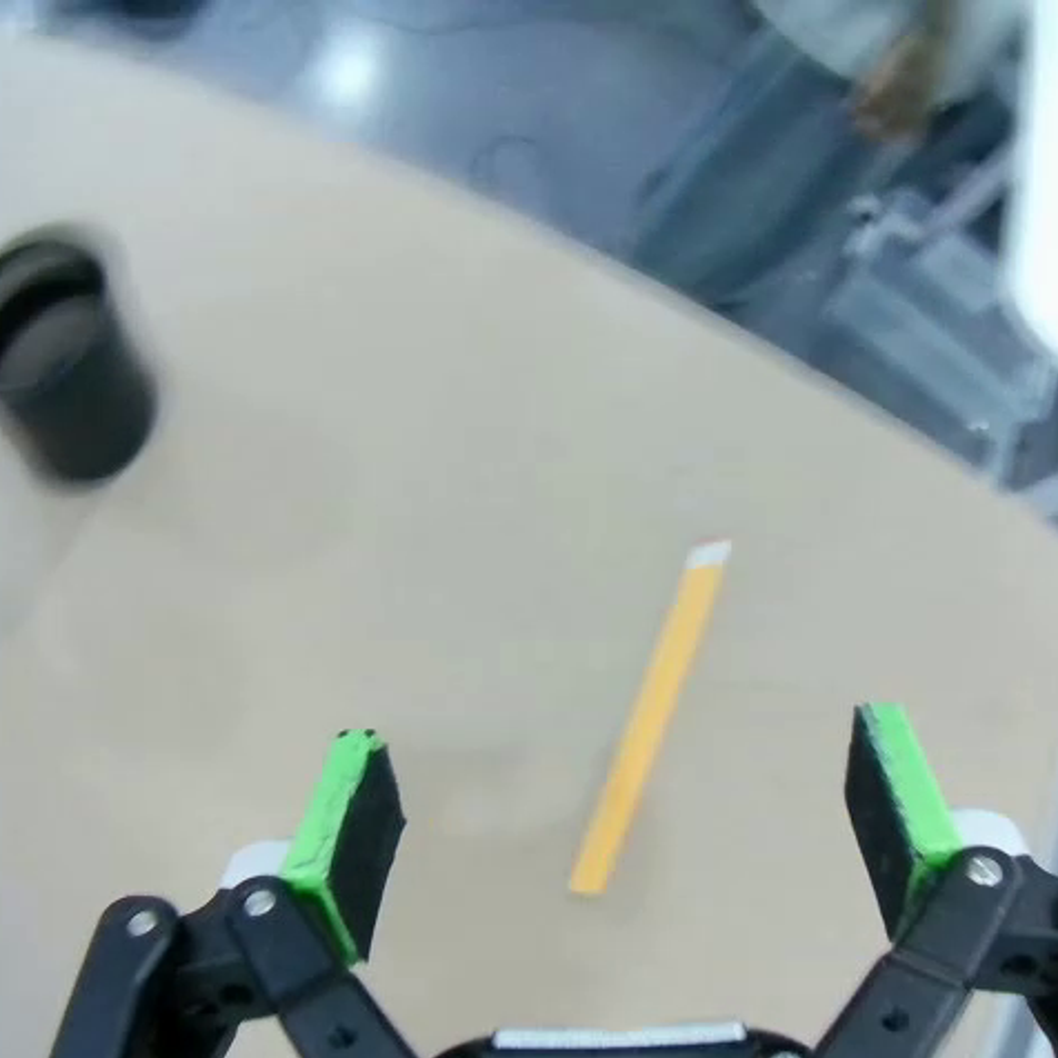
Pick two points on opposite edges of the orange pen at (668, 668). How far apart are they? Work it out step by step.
True size ≈ 18.7 cm
Endpoints: (585, 894), (715, 544)
Size in pixels = √((715 - 585)² + (894 - 544)²) = 373 px
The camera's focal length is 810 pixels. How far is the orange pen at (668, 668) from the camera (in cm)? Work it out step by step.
Distance = focal length × true size / size in pixels = 810 × 18.7 / 373 = 40.6 cm
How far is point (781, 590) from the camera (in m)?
0.420
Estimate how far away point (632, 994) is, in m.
0.340
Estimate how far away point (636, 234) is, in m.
1.270
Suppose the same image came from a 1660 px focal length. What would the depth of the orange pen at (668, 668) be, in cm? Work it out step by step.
Distance = focal length × true size / size in pixels = 1660 × 18.7 / 373 = 83.2 cm
